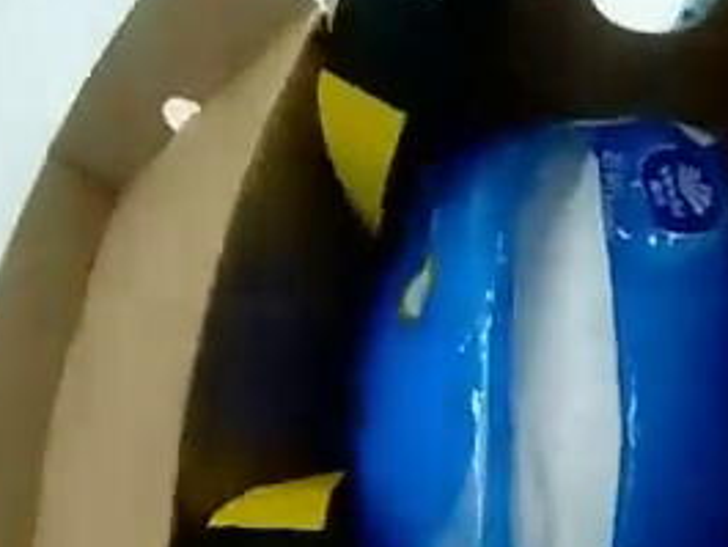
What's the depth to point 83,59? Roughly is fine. It's roughly 34 cm from the lens.
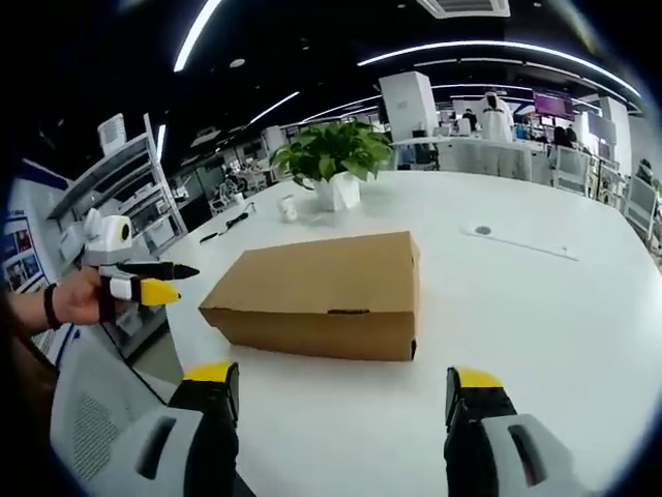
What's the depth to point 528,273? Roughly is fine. It's roughly 27 cm from the lens.
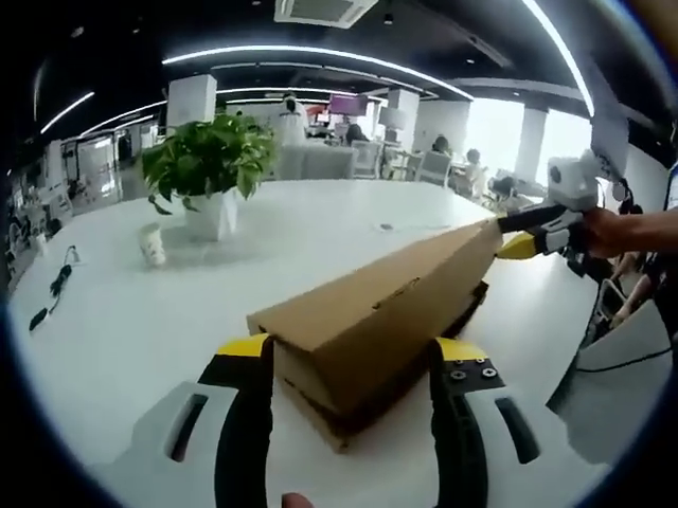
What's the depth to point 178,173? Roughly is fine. It's roughly 33 cm from the lens.
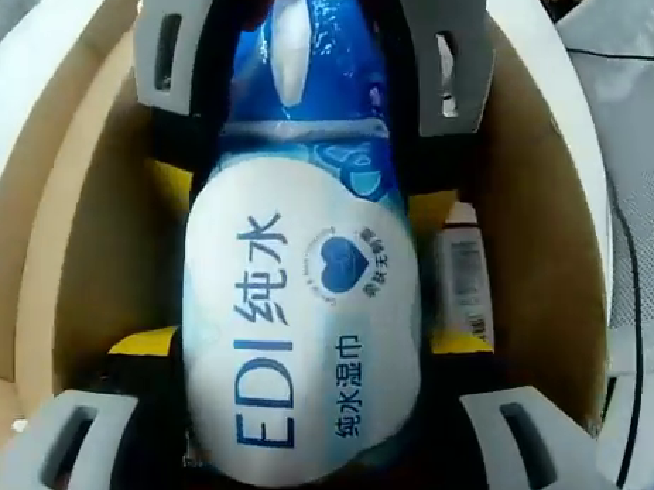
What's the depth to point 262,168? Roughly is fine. It's roughly 9 cm from the lens.
